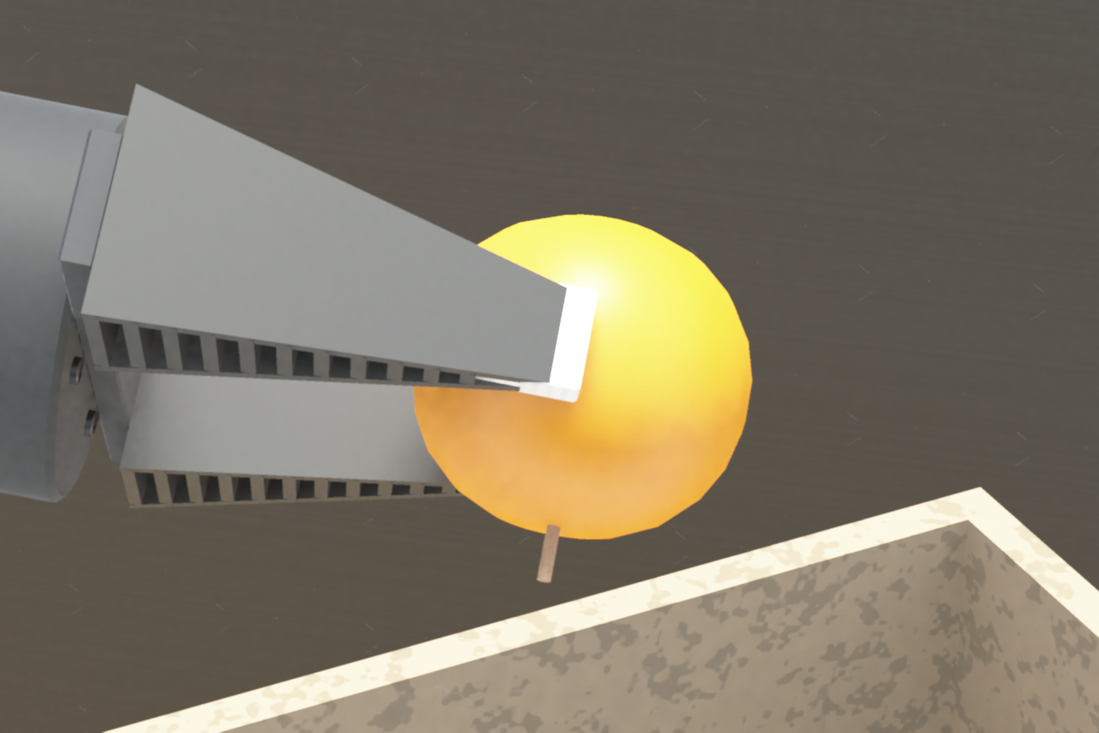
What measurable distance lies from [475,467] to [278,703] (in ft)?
0.527

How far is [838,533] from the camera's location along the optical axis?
0.403 meters

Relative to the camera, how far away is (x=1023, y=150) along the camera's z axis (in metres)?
0.832

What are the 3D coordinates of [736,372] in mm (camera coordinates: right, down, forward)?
(34, 1, 530)

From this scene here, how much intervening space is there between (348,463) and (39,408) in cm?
7.8

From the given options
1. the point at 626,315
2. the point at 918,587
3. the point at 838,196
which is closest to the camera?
the point at 918,587

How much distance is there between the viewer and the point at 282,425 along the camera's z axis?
0.570 m

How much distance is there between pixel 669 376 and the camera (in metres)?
0.517

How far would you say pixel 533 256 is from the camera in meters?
0.523

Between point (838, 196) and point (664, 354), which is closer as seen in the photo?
point (664, 354)

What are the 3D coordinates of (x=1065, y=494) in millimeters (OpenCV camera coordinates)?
(155, 38, 886)

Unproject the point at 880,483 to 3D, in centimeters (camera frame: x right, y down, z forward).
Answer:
(10.0, 3.6, 89.6)

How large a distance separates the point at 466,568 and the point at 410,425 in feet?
1.229

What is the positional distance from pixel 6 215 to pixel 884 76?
0.376m

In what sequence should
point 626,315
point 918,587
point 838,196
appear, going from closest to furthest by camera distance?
point 918,587 → point 626,315 → point 838,196

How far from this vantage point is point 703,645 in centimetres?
39.4

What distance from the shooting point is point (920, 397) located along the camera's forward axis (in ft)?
2.883

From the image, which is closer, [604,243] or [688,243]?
[604,243]

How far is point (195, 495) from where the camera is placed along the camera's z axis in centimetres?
58.4

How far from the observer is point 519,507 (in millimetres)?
530

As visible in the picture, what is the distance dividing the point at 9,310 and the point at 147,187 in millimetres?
40

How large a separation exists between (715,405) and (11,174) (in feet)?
0.425
